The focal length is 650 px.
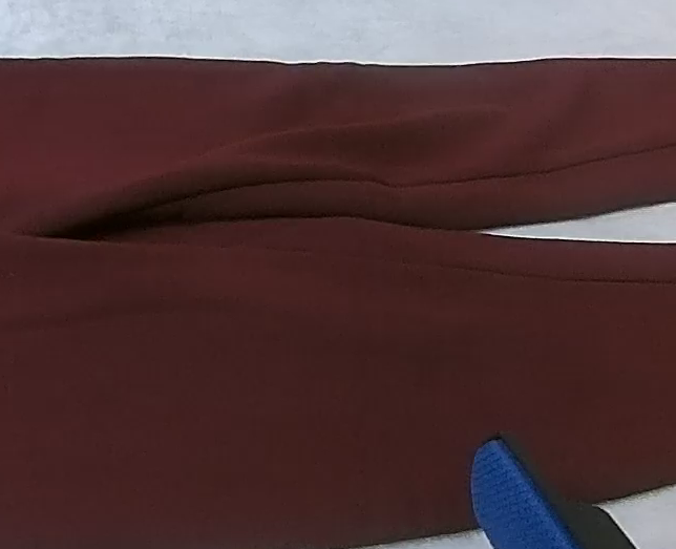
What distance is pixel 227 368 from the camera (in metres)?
0.30

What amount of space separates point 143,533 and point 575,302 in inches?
10.15

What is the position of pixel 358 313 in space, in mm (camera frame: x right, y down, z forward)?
(11, 20, 334)

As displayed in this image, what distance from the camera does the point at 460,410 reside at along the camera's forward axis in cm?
31.0

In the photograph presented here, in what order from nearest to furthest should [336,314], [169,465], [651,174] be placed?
[169,465], [336,314], [651,174]

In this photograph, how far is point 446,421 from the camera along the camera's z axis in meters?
0.31

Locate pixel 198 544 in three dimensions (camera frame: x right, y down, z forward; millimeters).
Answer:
(-56, 117, 258)

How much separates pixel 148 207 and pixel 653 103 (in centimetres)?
39.4

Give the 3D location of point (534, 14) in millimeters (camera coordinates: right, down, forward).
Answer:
(191, -234, 547)

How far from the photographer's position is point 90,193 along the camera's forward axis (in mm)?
342

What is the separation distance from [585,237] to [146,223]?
0.880ft

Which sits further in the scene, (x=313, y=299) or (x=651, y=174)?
(x=651, y=174)

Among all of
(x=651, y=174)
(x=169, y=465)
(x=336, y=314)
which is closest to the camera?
(x=169, y=465)

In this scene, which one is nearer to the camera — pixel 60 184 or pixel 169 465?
pixel 169 465

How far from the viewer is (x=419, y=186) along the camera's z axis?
39.2 cm

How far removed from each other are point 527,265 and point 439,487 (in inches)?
5.58

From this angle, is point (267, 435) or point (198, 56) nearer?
point (267, 435)

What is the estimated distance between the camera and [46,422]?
0.27 meters

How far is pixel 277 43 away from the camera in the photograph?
48.6 centimetres

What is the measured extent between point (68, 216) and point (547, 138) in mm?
320

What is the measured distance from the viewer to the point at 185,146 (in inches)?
15.38

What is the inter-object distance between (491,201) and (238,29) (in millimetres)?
251

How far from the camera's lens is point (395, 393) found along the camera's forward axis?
31.2cm
